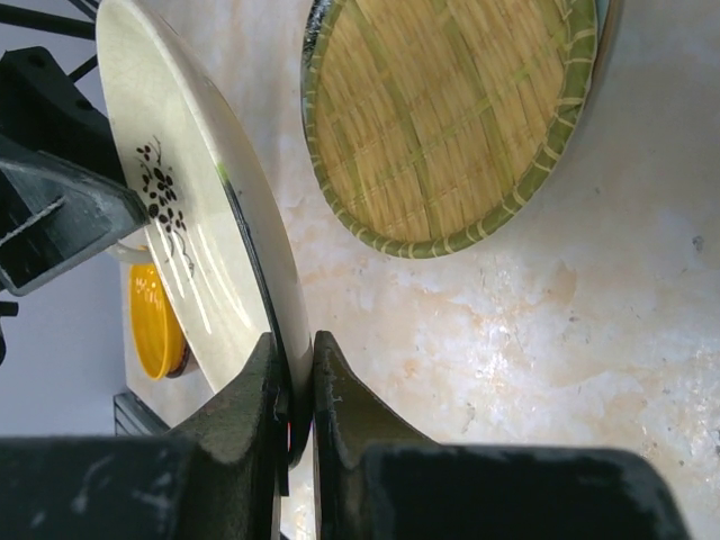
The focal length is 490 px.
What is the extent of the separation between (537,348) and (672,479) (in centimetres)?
7.6

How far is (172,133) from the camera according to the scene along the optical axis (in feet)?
0.54

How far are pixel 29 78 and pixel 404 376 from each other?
0.875 feet

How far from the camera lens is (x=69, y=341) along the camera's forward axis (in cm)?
73.5

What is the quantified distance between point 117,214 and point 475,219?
0.16 metres

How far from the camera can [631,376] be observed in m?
0.23

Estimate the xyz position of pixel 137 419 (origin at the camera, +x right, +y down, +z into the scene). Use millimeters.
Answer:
(-345, 232, 723)

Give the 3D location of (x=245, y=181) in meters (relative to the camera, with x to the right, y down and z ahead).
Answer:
(-0.026, -0.020, 0.107)

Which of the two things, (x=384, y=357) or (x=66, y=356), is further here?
(x=66, y=356)

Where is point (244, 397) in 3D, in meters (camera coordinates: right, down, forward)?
(-0.022, 0.024, 0.089)

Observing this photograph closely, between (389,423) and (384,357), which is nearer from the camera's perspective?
(389,423)

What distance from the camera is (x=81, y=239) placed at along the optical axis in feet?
0.64

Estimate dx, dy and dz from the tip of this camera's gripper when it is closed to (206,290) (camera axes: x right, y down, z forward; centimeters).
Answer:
(-4.3, -1.3, 4.2)

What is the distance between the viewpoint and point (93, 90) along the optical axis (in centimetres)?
70.6

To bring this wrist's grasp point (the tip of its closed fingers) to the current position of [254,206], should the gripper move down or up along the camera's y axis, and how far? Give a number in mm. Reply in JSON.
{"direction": "up", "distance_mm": 36}

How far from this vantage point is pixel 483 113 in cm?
24.2

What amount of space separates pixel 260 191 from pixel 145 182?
10.0 centimetres

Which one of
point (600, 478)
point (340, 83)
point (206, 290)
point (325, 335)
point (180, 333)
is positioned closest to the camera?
point (600, 478)

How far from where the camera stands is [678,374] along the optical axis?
0.699 feet

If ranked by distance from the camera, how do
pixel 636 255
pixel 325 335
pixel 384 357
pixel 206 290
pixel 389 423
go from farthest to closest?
pixel 384 357 > pixel 636 255 > pixel 206 290 > pixel 325 335 > pixel 389 423

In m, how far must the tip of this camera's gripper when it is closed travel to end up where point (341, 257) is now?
0.21

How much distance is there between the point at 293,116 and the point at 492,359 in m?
0.24

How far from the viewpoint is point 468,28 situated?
244 mm

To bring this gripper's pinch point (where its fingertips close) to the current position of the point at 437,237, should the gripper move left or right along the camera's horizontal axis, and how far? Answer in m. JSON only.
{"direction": "right", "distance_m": 0.057}

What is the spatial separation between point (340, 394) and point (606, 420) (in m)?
0.19

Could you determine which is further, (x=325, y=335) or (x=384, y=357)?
(x=384, y=357)

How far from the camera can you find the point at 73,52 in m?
0.69
